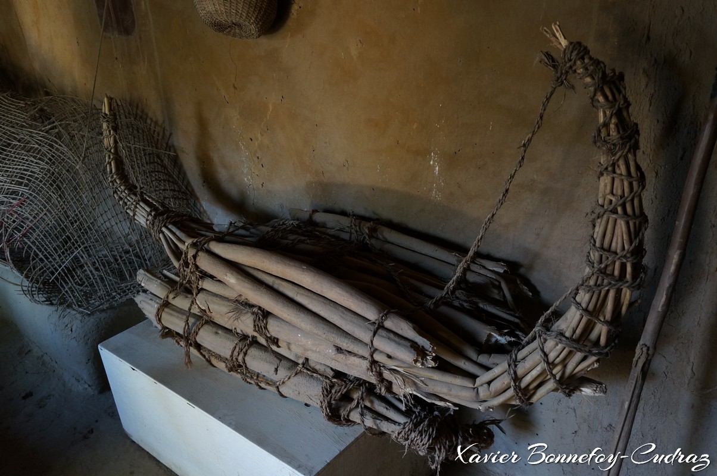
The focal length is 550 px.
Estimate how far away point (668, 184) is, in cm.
195.0
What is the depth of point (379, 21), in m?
2.496
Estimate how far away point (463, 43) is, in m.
2.258
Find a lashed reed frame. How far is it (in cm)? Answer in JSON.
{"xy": [538, 347], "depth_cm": 174.8}
